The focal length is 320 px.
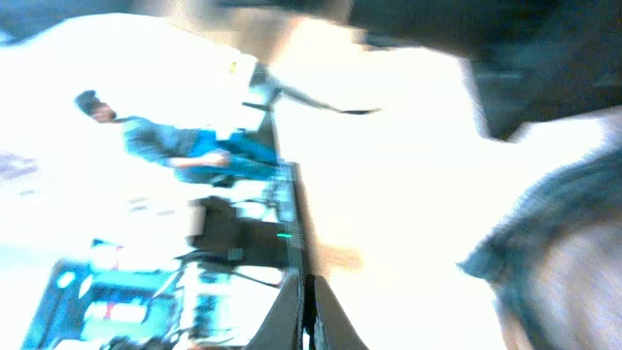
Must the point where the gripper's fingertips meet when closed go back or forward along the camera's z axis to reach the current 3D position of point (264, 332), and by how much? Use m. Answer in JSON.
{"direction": "back", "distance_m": 0.035}

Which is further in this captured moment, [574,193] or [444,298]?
[444,298]

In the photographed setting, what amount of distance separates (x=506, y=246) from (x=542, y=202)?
1.27 inches

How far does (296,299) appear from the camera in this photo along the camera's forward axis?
0.074 meters

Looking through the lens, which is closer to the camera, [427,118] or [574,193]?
[574,193]

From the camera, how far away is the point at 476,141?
0.706ft

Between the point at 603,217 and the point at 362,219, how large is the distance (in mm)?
199

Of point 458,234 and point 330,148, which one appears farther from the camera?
point 330,148

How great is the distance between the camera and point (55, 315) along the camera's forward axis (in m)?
2.197

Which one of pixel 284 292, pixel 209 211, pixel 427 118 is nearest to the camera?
pixel 284 292

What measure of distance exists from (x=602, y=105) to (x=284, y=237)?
0.367m

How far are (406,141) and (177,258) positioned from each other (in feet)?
0.883

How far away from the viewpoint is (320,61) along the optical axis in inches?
20.17

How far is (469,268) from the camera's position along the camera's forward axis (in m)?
0.203

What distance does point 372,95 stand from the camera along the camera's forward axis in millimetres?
347

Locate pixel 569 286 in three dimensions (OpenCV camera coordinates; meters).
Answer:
(0.128, 0.055, 0.153)

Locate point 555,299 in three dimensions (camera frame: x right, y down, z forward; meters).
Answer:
(0.124, 0.063, 0.157)

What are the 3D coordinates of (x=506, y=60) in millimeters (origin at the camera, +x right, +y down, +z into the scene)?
(62, -35, 97)

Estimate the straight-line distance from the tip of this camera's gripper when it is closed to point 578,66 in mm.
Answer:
108

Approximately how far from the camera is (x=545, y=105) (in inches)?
4.21

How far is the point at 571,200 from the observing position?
15.8 centimetres

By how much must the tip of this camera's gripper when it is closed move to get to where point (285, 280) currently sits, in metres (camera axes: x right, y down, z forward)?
(-0.030, 0.105, 0.319)

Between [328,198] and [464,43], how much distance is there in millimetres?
311

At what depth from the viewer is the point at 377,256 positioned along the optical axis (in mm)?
292

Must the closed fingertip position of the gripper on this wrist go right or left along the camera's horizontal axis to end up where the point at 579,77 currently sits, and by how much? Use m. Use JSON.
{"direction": "right", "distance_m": 0.086}

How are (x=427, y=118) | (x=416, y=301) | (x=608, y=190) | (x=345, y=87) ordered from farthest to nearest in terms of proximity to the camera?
(x=345, y=87) > (x=427, y=118) > (x=416, y=301) > (x=608, y=190)
